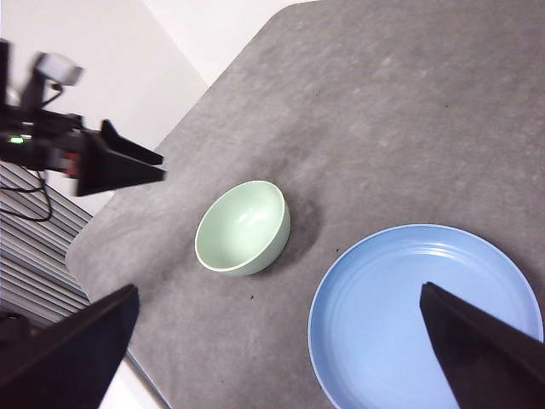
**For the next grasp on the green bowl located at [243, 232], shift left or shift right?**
left

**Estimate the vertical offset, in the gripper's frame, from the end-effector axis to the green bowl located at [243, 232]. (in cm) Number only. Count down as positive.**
16.6

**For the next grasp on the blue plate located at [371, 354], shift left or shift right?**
right

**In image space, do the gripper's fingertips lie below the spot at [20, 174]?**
yes

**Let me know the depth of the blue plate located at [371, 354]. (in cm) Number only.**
36.3

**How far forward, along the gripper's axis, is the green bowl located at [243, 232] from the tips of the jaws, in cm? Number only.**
39.5

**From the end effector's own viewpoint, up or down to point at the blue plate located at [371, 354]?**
down

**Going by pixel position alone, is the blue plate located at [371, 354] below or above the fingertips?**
below

